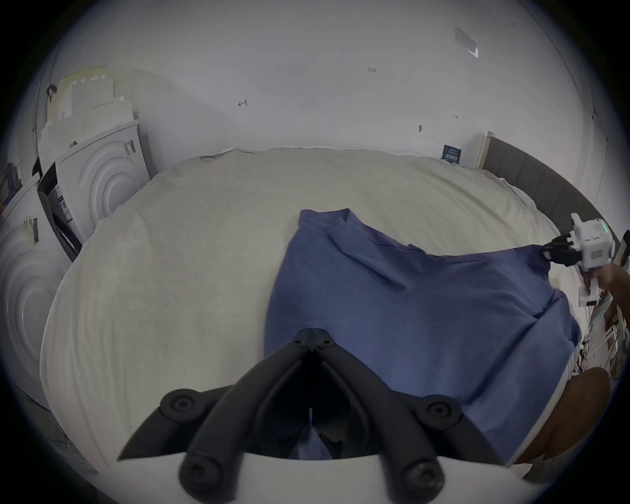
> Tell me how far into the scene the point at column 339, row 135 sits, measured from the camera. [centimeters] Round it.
Roughly 85 centimeters.
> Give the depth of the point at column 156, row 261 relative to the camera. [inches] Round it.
Roughly 10 inches.
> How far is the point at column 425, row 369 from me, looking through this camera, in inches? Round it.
Roughly 6 inches.
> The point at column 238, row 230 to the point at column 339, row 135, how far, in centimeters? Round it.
Roughly 84 centimeters.
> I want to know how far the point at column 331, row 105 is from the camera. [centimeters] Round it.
Roughly 74 centimeters.
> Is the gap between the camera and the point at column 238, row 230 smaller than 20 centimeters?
No.
